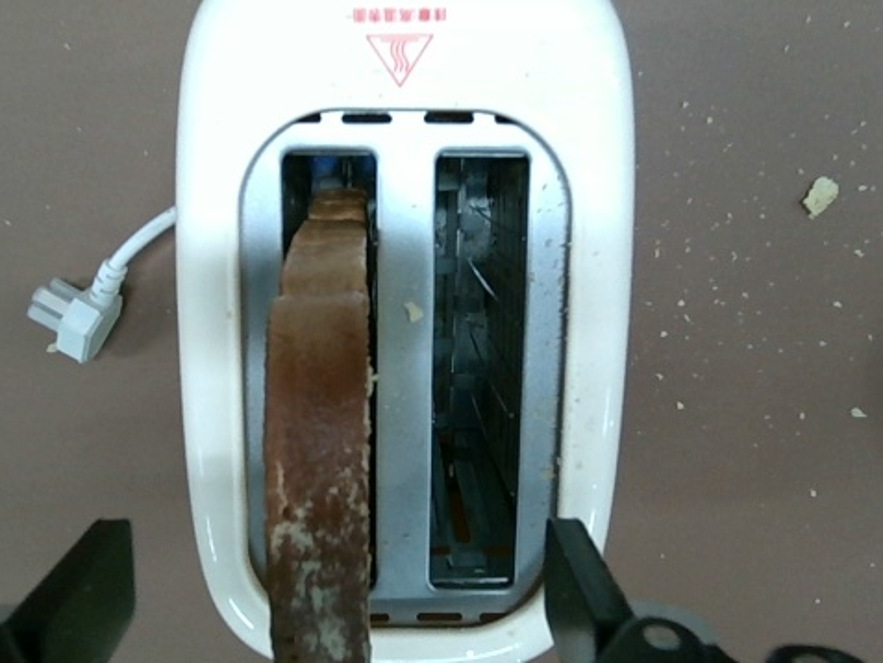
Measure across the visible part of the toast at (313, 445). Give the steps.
Physical size ≈ 1.8 cm
Edges: (267, 445), (367, 445)
Size in pixels = 367 - 267 = 100 px
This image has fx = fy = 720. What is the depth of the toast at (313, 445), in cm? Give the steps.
Distance from the camera = focal length · physical size / size in pixels = 720 · 1.8 / 100 = 13.0 cm
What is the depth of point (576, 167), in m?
0.191
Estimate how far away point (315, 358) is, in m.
0.133
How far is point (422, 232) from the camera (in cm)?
19.8
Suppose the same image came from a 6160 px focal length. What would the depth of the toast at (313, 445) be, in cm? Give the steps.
Distance from the camera = focal length · physical size / size in pixels = 6160 · 1.8 / 100 = 110.9 cm
